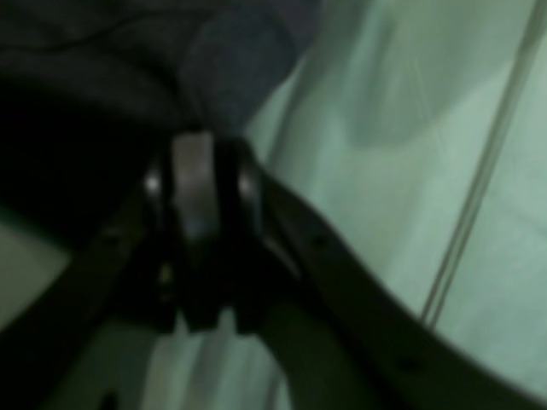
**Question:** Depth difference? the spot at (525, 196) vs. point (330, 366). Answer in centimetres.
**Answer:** 25.5 centimeters

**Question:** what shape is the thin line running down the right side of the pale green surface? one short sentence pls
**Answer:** It's a long, straight, narrow line running diagonally.

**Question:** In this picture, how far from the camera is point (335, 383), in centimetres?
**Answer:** 6.8 centimeters

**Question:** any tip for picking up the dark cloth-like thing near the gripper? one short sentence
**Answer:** Pinch a raised fold and lift slowly so it doesn't slip out of the jaws.

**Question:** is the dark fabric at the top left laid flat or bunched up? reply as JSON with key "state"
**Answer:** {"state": "bunched up"}

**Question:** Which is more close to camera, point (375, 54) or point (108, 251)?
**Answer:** Point (108, 251)

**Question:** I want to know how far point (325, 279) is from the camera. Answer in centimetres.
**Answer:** 7.4 centimeters

